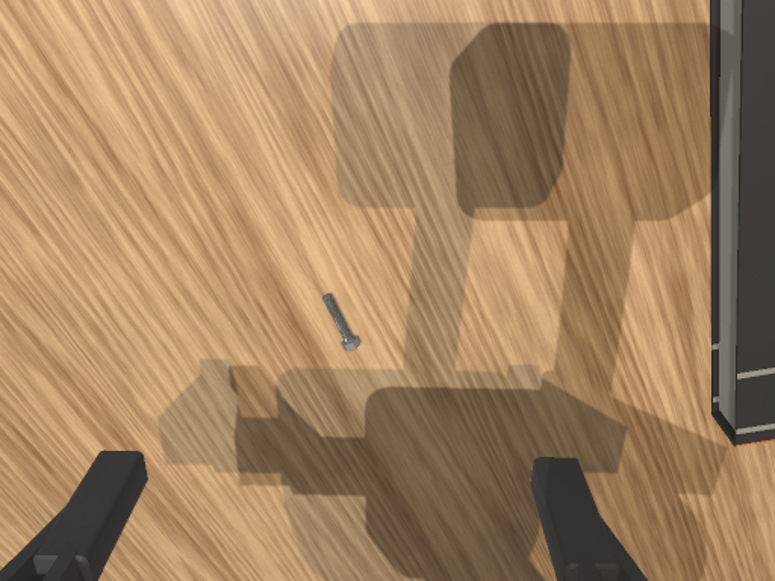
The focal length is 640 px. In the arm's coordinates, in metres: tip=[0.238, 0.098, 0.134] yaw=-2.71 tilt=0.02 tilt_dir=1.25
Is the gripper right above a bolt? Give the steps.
Bolt: at (344, 330)
Going straight down, the gripper lands at: (357, 326)
Gap right in the image ≈ -0.004 m
Gap up in the image ≈ 0.001 m
Image right, in the arm's axes = (cos(yaw), sin(yaw)) = (cos(-2.71), sin(-2.71)) = (-0.908, -0.418)
Image up, in the arm's axes = (-sin(yaw), cos(yaw)) = (0.418, -0.908)
Move = gap right × image right + gap up × image up = -0.004 × (-0.908, -0.418) + 0.001 × (0.418, -0.908) = (0.004, 0.001) m
New position = tip + move = (0.238, 0.098) + (0.004, 0.001) = (0.242, 0.099) m
Distance to move = √(0.004² + 0.001²) = 0.004 m
Lined up (within 0.02 m)? 0.004 < 0.02, so yes
